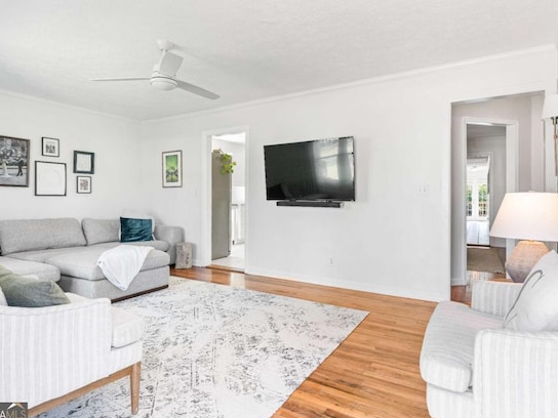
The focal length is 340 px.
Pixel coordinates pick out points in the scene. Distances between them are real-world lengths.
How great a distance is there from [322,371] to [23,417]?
1.57 meters

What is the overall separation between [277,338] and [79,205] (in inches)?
167

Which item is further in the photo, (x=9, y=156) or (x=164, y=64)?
(x=9, y=156)

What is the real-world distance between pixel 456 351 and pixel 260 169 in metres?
3.74

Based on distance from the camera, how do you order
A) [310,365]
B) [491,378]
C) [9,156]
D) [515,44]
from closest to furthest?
[491,378] < [310,365] < [515,44] < [9,156]

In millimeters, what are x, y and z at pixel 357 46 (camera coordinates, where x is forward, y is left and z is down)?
(3074, -730, -1508)

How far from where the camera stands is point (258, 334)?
281 cm

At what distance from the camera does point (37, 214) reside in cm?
491

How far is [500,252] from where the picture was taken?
279 inches

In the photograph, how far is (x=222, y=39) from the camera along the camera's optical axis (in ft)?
9.63

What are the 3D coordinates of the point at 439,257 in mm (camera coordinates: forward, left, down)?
(3604, -1750, 530)

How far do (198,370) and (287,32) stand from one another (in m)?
2.67

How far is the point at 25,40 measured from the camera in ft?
9.86

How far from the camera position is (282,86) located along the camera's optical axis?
4.20 meters

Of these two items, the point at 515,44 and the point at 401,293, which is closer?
the point at 515,44

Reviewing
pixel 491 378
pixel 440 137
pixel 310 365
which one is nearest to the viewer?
pixel 491 378

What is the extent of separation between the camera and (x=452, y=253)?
14.2 feet

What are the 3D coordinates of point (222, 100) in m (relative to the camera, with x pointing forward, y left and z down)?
(4.84, 0.81, -1.56)

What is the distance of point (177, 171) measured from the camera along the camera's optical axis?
5.76 meters

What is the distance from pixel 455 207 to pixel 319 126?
2.09 metres

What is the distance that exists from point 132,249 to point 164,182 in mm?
2339

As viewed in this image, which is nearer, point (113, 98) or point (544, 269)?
point (544, 269)

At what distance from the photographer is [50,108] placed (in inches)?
196
